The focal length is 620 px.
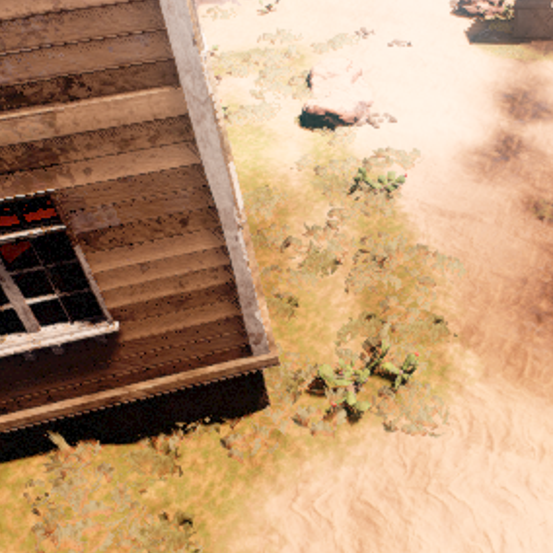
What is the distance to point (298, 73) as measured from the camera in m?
15.8

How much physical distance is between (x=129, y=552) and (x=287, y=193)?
263 inches

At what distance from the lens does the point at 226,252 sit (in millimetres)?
5930

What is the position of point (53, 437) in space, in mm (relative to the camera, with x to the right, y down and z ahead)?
(-2255, 1678, 6880)

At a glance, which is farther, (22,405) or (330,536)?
(22,405)

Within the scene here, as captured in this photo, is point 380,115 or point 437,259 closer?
point 437,259

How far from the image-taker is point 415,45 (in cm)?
1625

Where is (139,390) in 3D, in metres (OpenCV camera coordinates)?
(-1.35, 1.18, 6.67)

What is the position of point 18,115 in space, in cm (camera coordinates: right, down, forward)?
(-184, -118, 494)

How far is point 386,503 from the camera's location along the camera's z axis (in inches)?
246

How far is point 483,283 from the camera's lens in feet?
28.1

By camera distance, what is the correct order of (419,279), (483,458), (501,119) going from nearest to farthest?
1. (483,458)
2. (419,279)
3. (501,119)

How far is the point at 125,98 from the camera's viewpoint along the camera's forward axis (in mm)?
4952

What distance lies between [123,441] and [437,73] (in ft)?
37.4

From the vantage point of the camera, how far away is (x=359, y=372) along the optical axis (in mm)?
7505

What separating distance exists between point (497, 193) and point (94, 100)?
743cm

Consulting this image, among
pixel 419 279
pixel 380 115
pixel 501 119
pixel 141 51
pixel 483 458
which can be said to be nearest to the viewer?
pixel 141 51

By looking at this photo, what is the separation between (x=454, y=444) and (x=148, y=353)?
3.40 m

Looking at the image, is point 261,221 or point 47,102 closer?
point 47,102

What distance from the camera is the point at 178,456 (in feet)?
23.4

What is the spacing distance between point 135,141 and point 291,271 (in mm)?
4516

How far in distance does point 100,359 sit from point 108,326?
1.54 ft

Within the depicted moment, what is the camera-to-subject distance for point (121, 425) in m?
7.25
